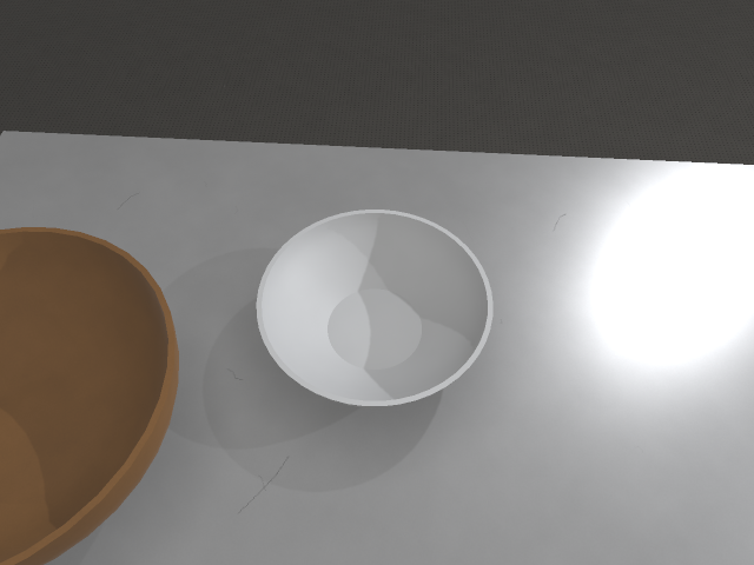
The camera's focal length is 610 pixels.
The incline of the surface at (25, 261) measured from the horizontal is 72°.
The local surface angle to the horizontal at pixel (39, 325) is 46°.
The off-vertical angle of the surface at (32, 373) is 76°.
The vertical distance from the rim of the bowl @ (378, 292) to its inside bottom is 3 cm.
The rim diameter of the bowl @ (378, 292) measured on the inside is 12 cm.
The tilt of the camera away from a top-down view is 36°.
